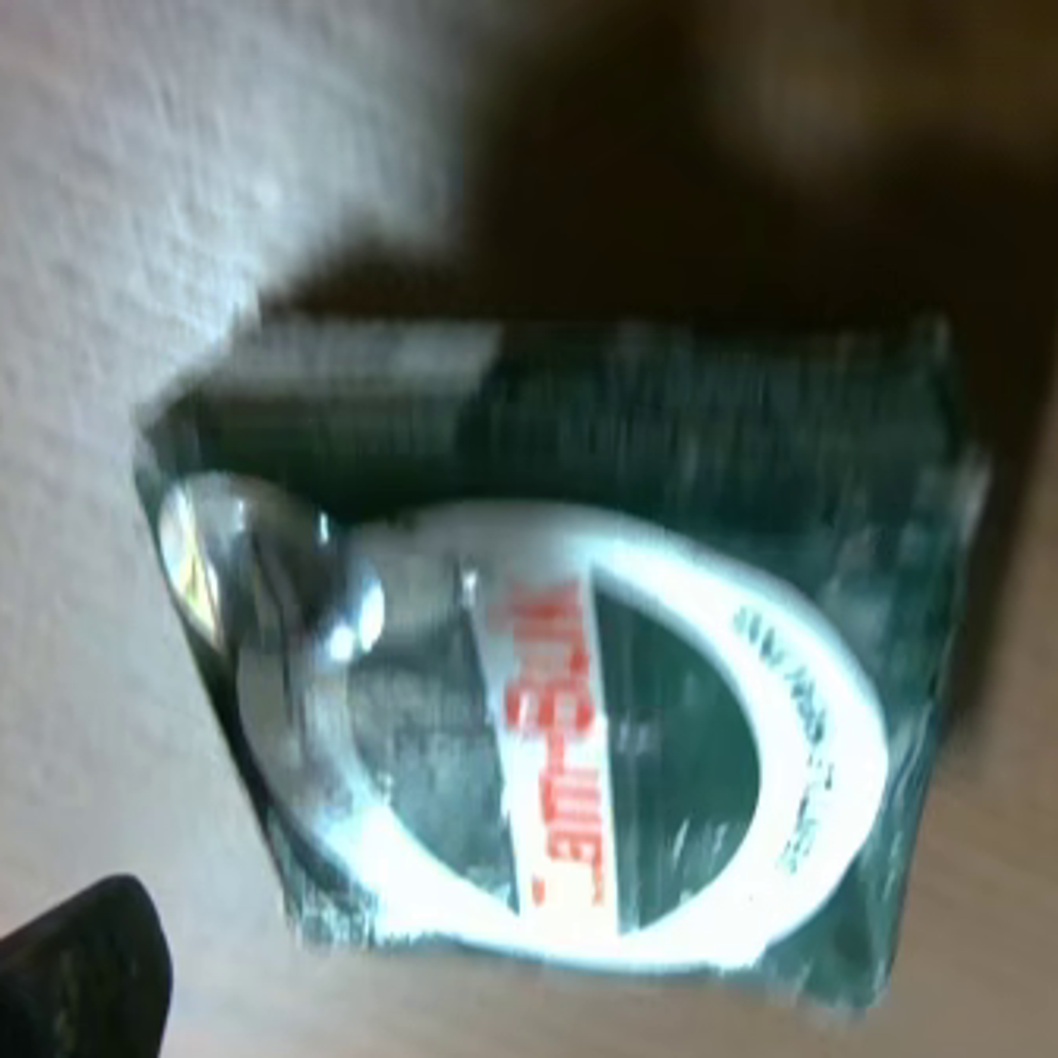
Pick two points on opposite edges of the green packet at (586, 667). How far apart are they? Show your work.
True span ≈ 5.9 cm
Endpoints: (203, 667), (946, 667)
Apparent span = 946 − 203 = 743 px
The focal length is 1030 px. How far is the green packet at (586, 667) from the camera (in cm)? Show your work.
Depth = focal length × true span ÷ apparent span = 1030 × 5.9 ÷ 743 = 8.2 cm
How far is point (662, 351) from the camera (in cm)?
8.1
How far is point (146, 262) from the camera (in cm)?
9.0
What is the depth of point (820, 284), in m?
0.085
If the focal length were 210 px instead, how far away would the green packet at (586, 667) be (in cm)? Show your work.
Depth = focal length × true span ÷ apparent span = 210 × 5.9 ÷ 743 = 1.7 cm
